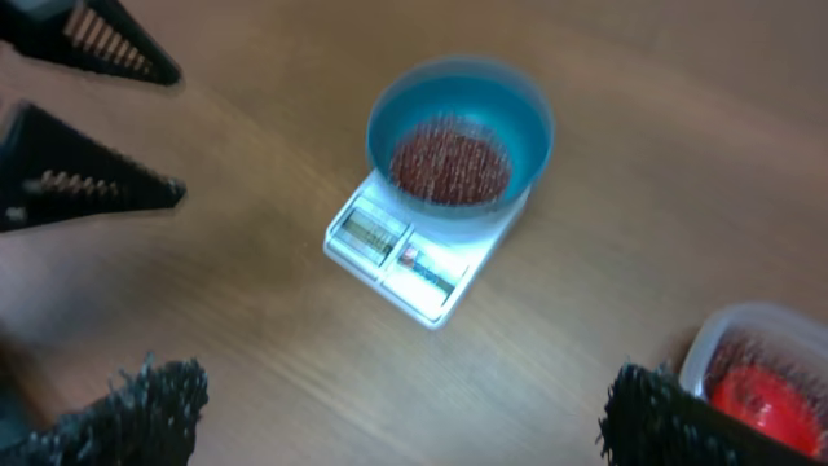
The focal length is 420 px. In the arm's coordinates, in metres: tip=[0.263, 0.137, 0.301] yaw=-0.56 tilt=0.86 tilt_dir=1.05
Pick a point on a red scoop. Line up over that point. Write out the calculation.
Red scoop: pixel (754, 395)
Going straight down, the gripper lands at: (428, 415)
Gap right in the image ~ 0.259 m
Gap up in the image ~ 0.015 m
Image right, in the arm's axes = (cos(yaw), sin(yaw)) = (cos(-0.56), sin(-0.56)) = (0.847, -0.531)
Image up, in the arm's axes = (-sin(yaw), cos(yaw)) = (0.531, 0.847)
Move = gap right * image right + gap up * image up = 0.259 * (0.847, -0.531) + 0.015 * (0.531, 0.847) = (0.227, -0.125) m
Target = tip + move = (0.263, 0.137) + (0.227, -0.125) = (0.490, 0.012) m
Distance to move = sqrt(0.227**2 + (-0.125)**2) = 0.259 m
Lined up before moving (within 0.02 m)? 0.259 >= 0.02, so no
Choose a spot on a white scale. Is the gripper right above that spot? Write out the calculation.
White scale: pixel (418, 254)
Going straight down, the gripper lands at: (428, 415)
Gap right in the image ~ -0.009 m
Gap up in the image ~ 0.149 m
Image right, in the arm's axes = (cos(yaw), sin(yaw)) = (cos(-0.56), sin(-0.56)) = (0.847, -0.531)
Image up, in the arm's axes = (-sin(yaw), cos(yaw)) = (0.531, 0.847)
Move = gap right * image right + gap up * image up = -0.009 * (0.847, -0.531) + 0.149 * (0.531, 0.847) = (0.071, 0.131) m
Target = tip + move = (0.263, 0.137) + (0.071, 0.131) = (0.334, 0.268) m
Distance to move = sqrt(0.071**2 + 0.131**2) = 0.149 m
Lined up (within 0.02 m)? 0.149 >= 0.02, so no
